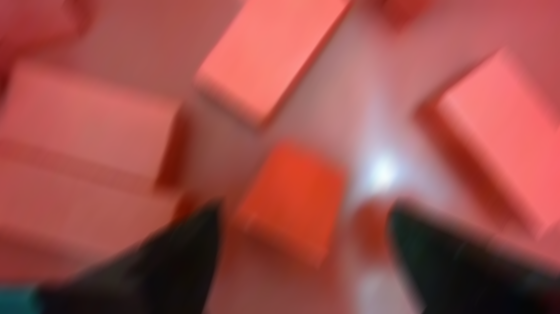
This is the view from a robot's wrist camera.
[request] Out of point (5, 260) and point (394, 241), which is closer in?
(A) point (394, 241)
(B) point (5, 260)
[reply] A
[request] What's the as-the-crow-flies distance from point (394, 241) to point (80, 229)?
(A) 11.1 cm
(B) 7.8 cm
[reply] A
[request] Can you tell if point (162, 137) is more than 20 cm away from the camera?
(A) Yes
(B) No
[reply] B
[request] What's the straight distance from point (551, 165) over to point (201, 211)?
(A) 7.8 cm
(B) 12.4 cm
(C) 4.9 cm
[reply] B
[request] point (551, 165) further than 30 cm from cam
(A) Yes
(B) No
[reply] B
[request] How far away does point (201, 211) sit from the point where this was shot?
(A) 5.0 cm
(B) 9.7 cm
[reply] B
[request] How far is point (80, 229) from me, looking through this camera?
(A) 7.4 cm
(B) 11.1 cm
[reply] B
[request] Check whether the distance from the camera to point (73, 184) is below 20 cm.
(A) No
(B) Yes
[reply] B
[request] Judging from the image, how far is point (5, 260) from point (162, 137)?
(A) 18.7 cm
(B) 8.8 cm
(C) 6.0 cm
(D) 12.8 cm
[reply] B
